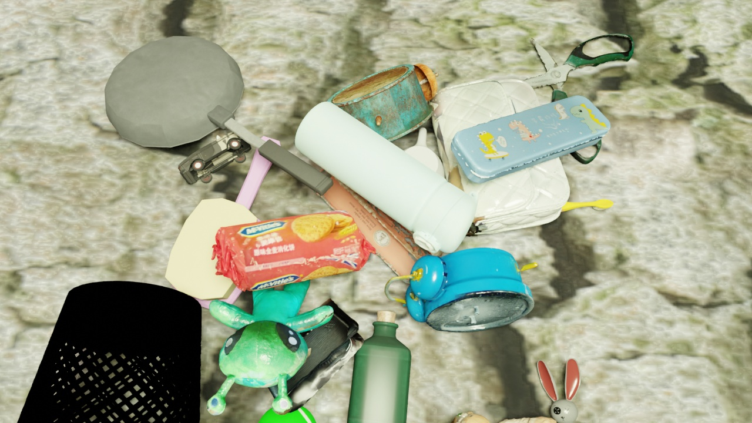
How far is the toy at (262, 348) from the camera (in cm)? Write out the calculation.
Edges: (286, 284), (286, 412)
Physical size parallel to the image plane: about 13.5 cm
Size in pixels = 412 - 284 = 128 px
Focal length: about 540 px
Depth = focal length * physical size / size in pixels = 540 * 13.5 / 128 = 57.0 cm
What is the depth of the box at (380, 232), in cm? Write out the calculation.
Edges: (331, 177), (416, 260)
Physical size parallel to the image plane: about 14.4 cm
Size in pixels = sqrt((416 - 331)^2 + (260 - 177)^2) = 119 px
Depth = focal length * physical size / size in pixels = 540 * 14.4 / 119 = 65.3 cm
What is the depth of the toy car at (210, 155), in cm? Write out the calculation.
Edges: (183, 178), (245, 141)
Physical size parallel to the image plane: about 9.1 cm
Size in pixels = sqrt((245 - 183)^2 + (178 - 141)^2) = 72 px
Depth = focal length * physical size / size in pixels = 540 * 9.1 / 72 = 68.2 cm
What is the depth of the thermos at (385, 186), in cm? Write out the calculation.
Edges: (300, 123), (466, 235)
Physical size parallel to the image plane: about 21.1 cm
Size in pixels = sqrt((466 - 300)^2 + (235 - 123)^2) = 200 px
Depth = focal length * physical size / size in pixels = 540 * 21.1 / 200 = 57.0 cm
